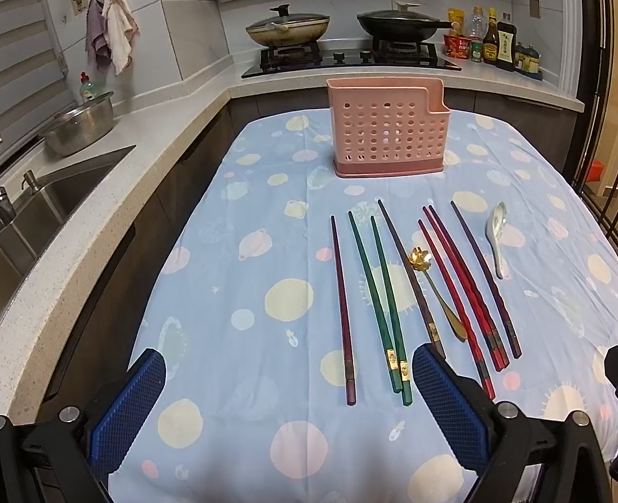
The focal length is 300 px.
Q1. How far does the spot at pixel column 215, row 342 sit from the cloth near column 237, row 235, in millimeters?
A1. 156 millimeters.

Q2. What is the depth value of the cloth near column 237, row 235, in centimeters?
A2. 39 centimeters.

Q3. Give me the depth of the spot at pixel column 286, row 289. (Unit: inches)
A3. 12 inches.

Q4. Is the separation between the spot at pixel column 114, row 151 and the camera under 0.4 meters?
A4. Nope.

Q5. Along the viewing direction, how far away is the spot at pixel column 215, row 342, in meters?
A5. 0.28 meters.

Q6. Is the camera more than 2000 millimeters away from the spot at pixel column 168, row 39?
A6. Nope.

